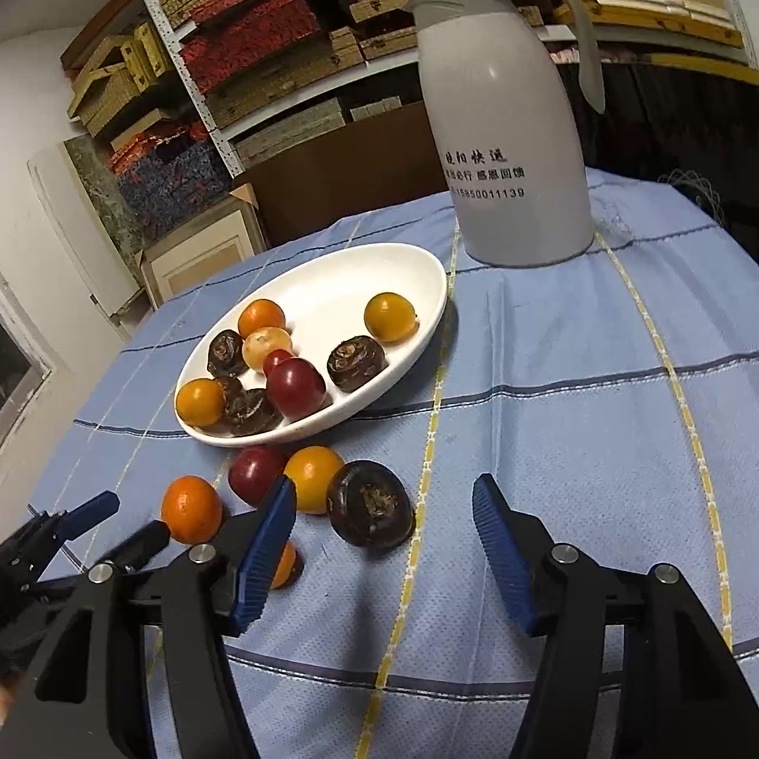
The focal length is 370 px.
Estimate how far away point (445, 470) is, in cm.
19.8
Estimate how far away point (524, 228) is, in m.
0.283
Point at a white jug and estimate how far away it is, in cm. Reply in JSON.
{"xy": [506, 129], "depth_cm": 22.6}
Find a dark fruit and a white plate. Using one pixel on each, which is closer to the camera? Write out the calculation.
Dark fruit: at (370, 504), depth ≈ 16.9 cm
White plate: at (323, 291), depth ≈ 38.3 cm
Depths: 16.9 < 38.3
Closer: dark fruit
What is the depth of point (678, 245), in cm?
24.1
